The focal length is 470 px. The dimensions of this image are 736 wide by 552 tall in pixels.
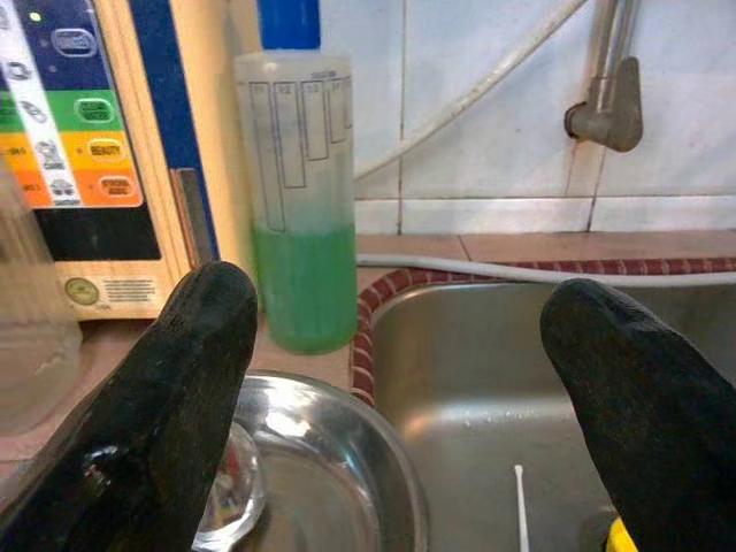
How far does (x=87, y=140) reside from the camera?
0.233m

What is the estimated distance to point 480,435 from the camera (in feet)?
1.363

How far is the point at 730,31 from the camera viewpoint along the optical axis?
388 millimetres

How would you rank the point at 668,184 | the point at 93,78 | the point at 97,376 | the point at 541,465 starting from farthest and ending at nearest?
1. the point at 668,184
2. the point at 541,465
3. the point at 97,376
4. the point at 93,78

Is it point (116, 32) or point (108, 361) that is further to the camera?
point (108, 361)

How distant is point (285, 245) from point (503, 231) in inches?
10.67

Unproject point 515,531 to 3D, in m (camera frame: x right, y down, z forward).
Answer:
(0.111, 0.190, 0.345)

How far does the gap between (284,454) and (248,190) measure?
5.50 inches

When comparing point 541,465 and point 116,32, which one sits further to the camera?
point 541,465

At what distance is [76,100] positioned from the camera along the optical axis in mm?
225

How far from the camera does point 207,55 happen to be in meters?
0.222

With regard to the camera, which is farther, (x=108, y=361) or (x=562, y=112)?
(x=562, y=112)

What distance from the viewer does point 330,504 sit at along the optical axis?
0.648ft

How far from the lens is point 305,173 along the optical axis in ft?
0.786

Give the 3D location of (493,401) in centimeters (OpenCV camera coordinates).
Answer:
(11.7, 11.5, 42.7)

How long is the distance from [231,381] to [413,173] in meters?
0.371

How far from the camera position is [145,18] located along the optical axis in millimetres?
209

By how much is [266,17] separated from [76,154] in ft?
0.391

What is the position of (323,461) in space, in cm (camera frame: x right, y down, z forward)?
(-2.0, 8.3, 20.9)

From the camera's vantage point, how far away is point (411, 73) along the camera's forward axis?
0.392m

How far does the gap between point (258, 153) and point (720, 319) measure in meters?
0.409

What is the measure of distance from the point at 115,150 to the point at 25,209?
0.191ft

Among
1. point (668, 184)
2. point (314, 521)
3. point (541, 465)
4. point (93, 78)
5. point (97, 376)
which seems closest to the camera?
point (314, 521)
